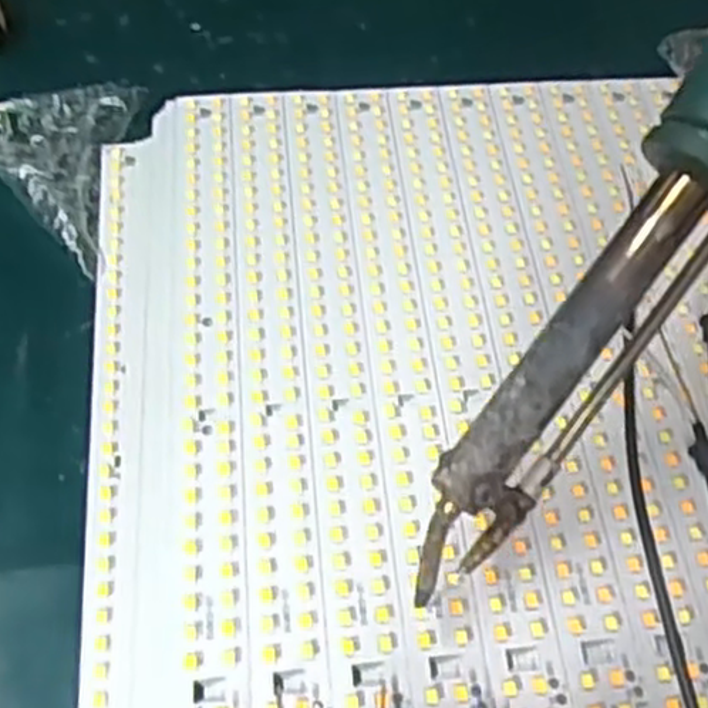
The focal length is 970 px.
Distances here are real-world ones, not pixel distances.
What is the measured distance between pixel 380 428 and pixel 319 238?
69mm

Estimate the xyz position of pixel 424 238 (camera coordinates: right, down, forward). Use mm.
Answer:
(22, -36, 298)

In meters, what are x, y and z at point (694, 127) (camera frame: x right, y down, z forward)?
(0.070, -0.047, 0.195)

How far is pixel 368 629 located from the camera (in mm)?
232

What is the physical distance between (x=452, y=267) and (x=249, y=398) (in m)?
0.07

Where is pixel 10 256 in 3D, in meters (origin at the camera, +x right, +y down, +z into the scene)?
(-0.111, -0.032, 0.312)

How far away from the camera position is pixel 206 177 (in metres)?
0.31

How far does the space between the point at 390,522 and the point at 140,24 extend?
0.24 m

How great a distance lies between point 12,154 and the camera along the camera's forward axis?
330 millimetres

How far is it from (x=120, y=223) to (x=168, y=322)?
0.191 ft

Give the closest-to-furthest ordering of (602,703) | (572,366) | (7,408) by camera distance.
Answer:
(572,366)
(602,703)
(7,408)

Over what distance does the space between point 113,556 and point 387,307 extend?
0.336 ft

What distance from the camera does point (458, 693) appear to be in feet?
0.74

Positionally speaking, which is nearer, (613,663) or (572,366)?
(572,366)

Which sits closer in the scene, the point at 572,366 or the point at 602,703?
the point at 572,366

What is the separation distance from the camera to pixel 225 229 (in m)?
0.30

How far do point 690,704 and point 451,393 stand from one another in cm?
9.5

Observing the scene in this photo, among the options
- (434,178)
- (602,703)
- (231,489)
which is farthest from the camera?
(434,178)

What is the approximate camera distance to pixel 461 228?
11.81 inches

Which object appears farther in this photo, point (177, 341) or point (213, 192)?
point (213, 192)

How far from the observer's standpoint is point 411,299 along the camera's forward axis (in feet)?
0.93

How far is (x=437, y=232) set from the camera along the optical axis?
0.30m

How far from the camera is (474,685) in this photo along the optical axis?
8.92 inches
